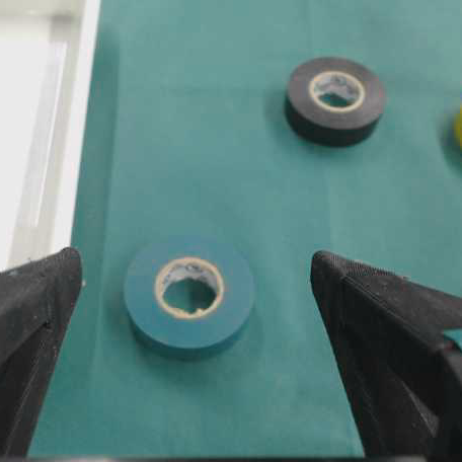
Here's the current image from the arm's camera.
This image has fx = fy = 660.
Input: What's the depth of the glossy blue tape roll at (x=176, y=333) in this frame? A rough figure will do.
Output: 14 inches
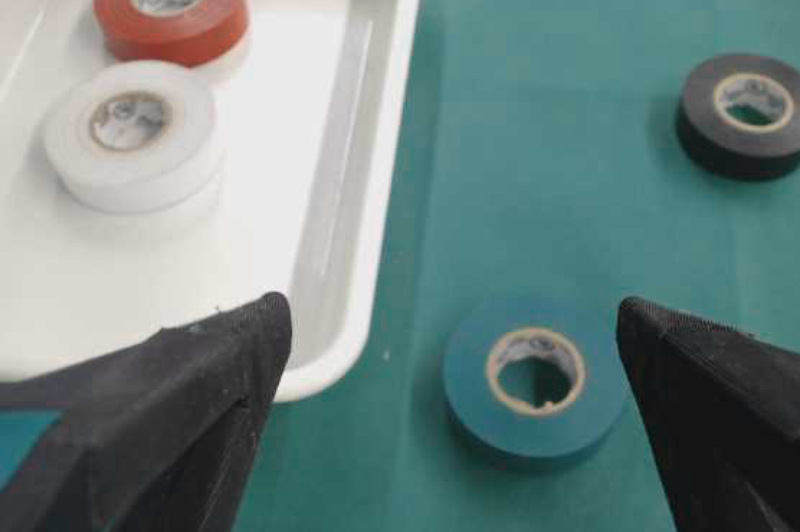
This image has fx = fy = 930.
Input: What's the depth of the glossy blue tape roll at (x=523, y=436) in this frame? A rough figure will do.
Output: 14 inches
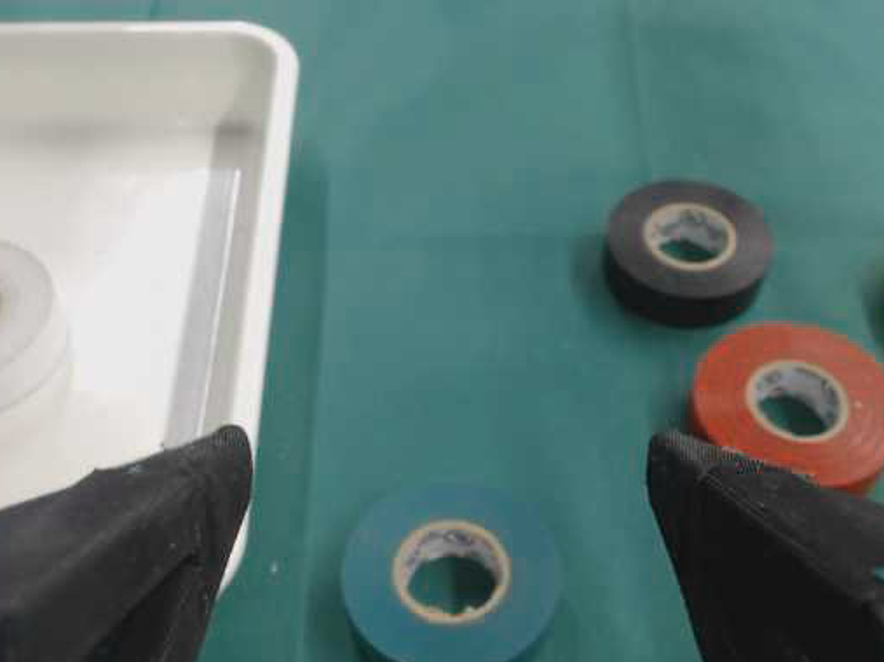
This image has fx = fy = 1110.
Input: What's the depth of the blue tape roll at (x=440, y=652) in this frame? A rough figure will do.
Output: 13 inches
